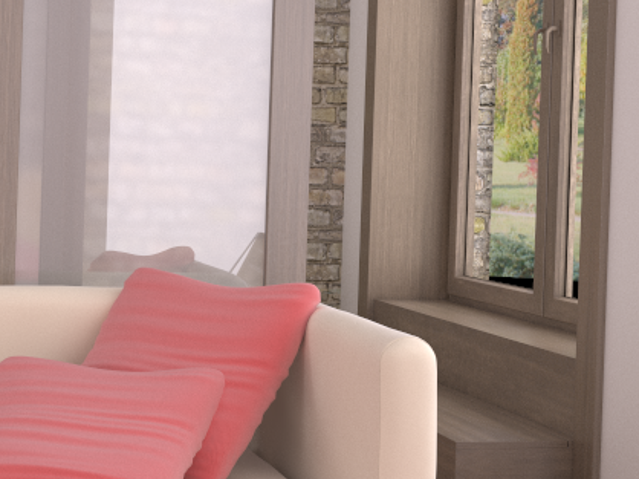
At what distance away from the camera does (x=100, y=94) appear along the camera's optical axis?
123 inches

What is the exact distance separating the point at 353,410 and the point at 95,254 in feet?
3.20

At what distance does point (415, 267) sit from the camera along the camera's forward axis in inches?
235

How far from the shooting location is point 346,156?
6.29 meters

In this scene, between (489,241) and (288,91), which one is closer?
(288,91)

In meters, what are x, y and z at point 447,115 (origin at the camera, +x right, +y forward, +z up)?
(0.55, 5.97, 0.54)

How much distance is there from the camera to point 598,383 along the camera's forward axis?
13.4 feet

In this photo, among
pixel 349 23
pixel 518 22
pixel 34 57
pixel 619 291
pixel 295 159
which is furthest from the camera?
pixel 349 23

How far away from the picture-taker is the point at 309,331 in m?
2.65

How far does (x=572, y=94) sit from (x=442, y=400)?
1.19m

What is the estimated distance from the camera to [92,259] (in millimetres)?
3139

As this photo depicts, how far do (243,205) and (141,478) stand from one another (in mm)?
1134

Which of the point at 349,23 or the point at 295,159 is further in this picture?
the point at 349,23

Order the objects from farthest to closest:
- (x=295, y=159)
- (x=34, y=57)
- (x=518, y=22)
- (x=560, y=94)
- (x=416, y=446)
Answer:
(x=518, y=22) > (x=560, y=94) > (x=295, y=159) > (x=34, y=57) > (x=416, y=446)

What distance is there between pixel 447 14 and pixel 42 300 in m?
3.47

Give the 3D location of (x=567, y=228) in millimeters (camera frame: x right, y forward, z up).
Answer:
(887, 5008, 42)

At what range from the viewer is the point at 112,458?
2250mm

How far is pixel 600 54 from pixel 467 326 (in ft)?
4.26

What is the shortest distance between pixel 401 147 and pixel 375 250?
1.50 ft

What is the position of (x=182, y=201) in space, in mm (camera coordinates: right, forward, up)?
(-324, 3197, 90)

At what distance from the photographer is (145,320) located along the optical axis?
2763 mm

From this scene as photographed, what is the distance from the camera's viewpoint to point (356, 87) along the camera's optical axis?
6167mm

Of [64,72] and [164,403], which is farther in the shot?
[64,72]
